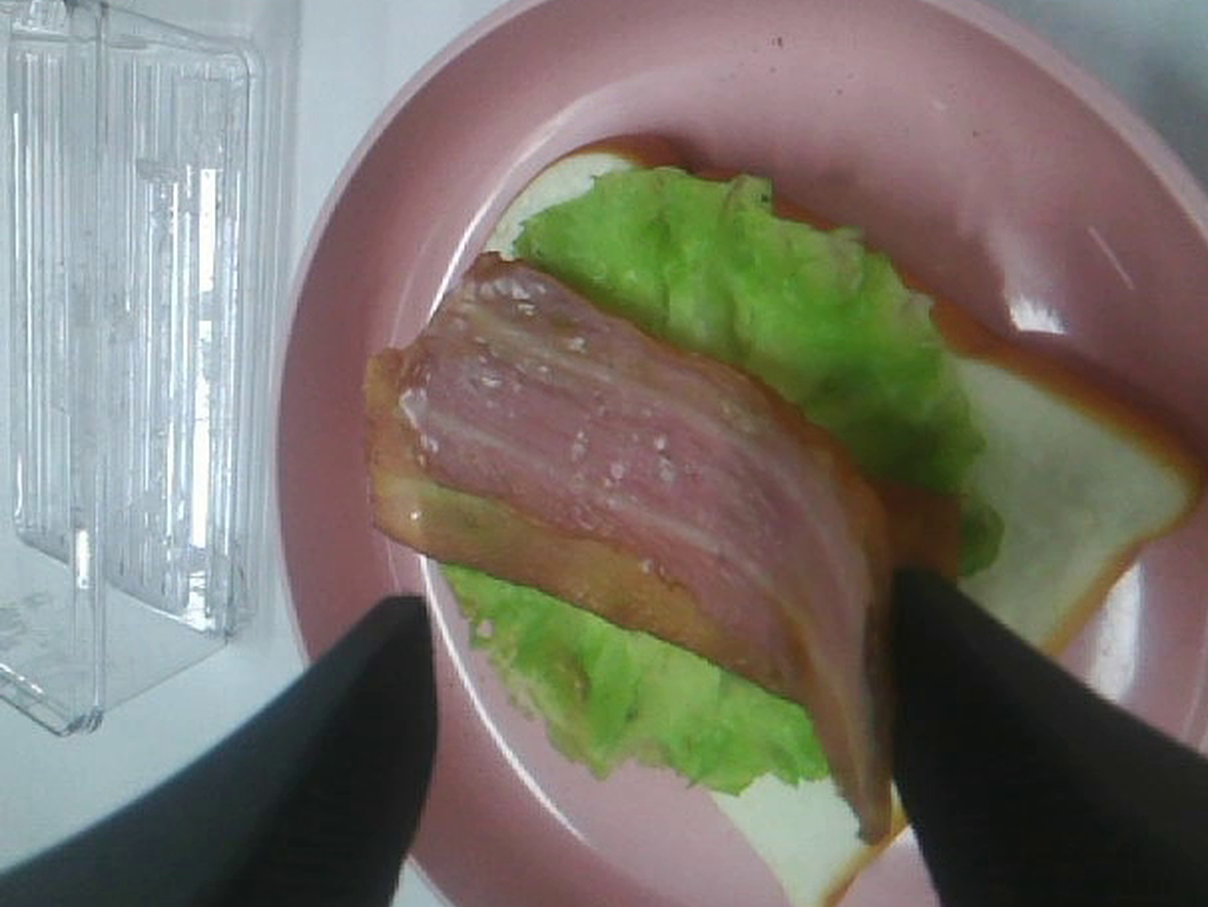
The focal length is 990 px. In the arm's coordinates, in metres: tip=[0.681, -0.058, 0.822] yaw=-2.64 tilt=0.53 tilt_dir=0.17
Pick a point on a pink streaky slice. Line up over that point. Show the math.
Pink streaky slice: at (640, 483)
Spot straight below the gripper: (839, 482)
Offset right in the picture ≈ -0.028 m
Offset up in the picture ≈ 0.004 m
Picture right, in the arm's axes = (cos(yaw), sin(yaw)) = (cos(-2.64), sin(-2.64)) = (-0.877, -0.481)
Picture up, in the arm's axes = (-sin(yaw), cos(yaw)) = (0.481, -0.877)
Move = offset right × picture right + offset up × picture up = -0.028 × (-0.877, -0.481) + 0.004 × (0.481, -0.877) = (0.026, 0.010) m
Goal = tip + move = (0.681, -0.058) + (0.026, 0.010) = (0.707, -0.048) m
Length of the move = √(0.026² + 0.010²) = 0.028 m
Lined up before moving (within 0.02 m)? 0.028 ≥ 0.02, so no
